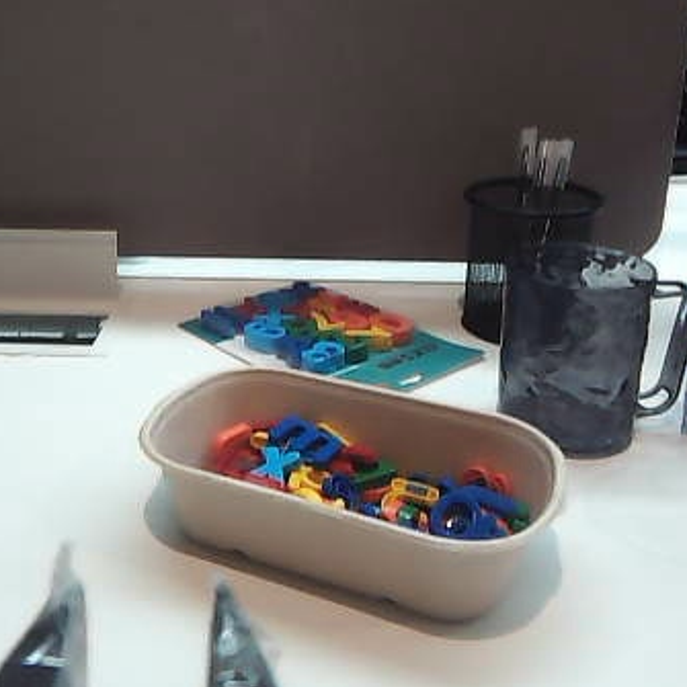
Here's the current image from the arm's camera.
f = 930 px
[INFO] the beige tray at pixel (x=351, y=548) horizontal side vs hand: right
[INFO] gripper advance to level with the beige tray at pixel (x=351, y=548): 196 millimetres
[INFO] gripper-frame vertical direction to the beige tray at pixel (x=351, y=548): down
